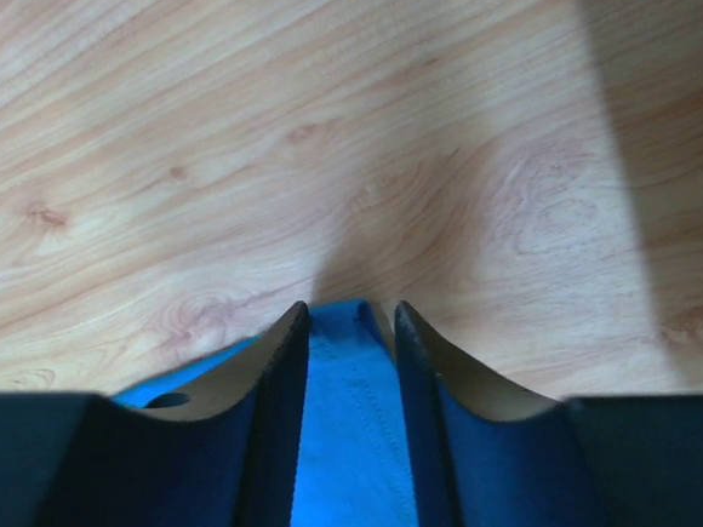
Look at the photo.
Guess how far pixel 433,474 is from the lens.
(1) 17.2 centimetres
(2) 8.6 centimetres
(2) 8.6 centimetres
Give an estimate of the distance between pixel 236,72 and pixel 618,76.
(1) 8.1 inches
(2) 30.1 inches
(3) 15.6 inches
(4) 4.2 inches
(4) 4.2 inches
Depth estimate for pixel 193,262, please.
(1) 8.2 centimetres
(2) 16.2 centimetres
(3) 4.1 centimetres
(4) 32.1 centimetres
(2) 16.2 centimetres
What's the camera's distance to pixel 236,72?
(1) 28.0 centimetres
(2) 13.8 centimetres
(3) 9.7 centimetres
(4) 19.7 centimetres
(2) 13.8 centimetres
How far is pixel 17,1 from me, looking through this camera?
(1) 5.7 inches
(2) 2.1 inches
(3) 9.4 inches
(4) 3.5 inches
(1) 5.7 inches
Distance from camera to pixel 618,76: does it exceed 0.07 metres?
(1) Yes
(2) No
(1) Yes
